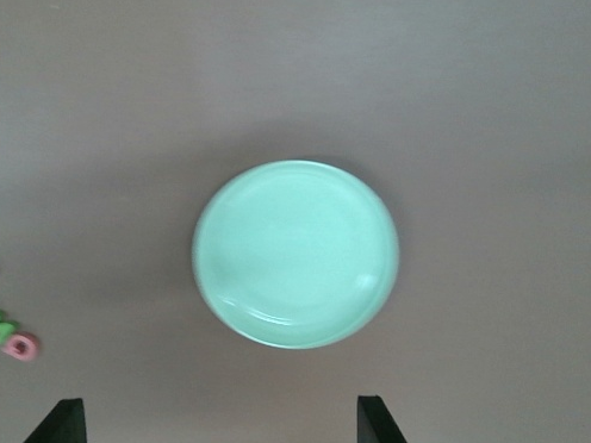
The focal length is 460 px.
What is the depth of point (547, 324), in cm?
49.0
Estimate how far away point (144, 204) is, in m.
0.478
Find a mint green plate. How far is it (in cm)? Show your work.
Position in the image: (294, 241)
Edges: (193, 254), (398, 254)
Apparent span = 398 - 193 = 205 px
Real span ≈ 20.2 cm
Distance from the camera = focal length × real span / apparent span = 460 × 20.2 / 205 = 45.3 cm
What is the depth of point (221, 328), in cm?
51.4
